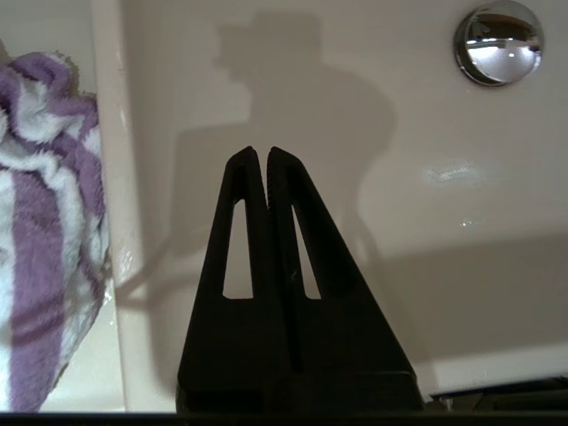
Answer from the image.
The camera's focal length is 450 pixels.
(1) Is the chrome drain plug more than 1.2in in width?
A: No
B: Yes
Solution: B: Yes
